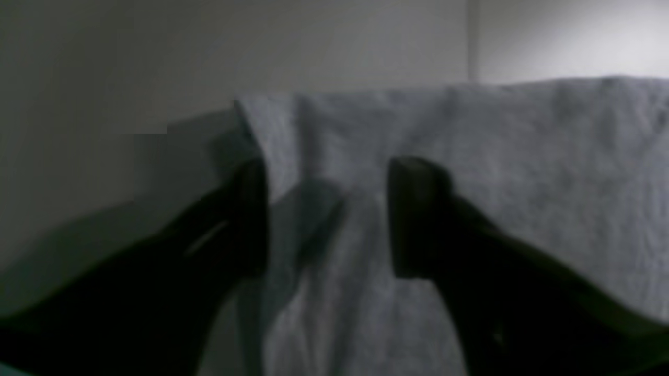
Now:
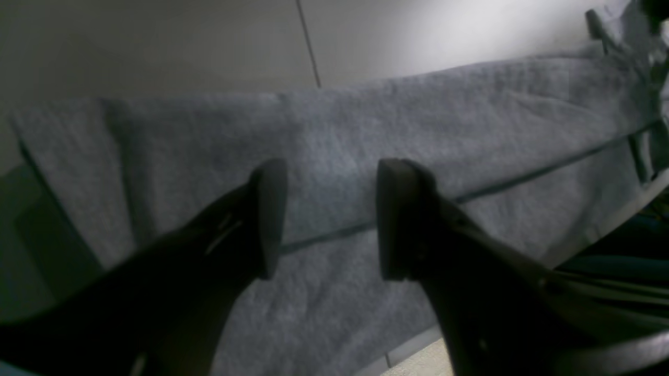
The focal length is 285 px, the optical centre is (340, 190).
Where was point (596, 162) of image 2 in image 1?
out of view
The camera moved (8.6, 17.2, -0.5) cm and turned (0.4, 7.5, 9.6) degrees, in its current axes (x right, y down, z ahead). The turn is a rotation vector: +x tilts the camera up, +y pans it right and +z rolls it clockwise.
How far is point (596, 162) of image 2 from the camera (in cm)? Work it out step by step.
In image 1: out of view, so can't triangulate
Depth by eye ≈ 26.0 cm
